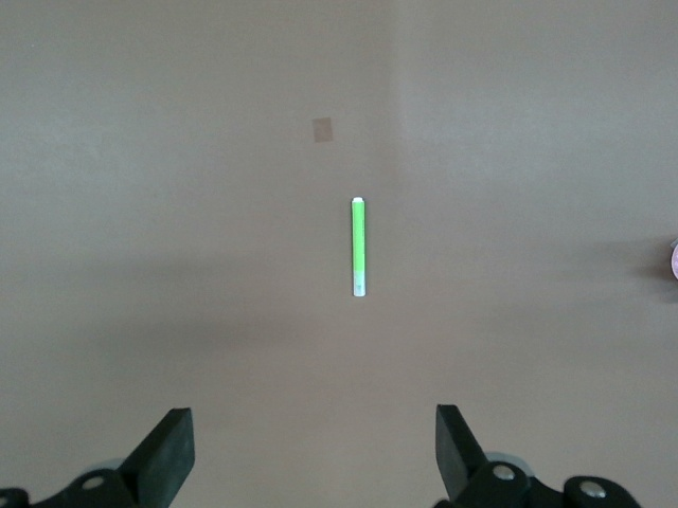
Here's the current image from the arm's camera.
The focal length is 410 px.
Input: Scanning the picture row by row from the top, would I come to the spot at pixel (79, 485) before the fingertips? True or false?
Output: false
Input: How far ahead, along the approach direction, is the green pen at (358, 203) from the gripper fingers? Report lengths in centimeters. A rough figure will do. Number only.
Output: 39
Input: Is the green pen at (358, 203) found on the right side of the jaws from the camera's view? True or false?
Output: true
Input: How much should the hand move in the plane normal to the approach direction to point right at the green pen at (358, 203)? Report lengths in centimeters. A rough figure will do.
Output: right 3 and up 10
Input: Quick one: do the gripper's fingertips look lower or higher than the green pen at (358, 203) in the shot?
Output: lower
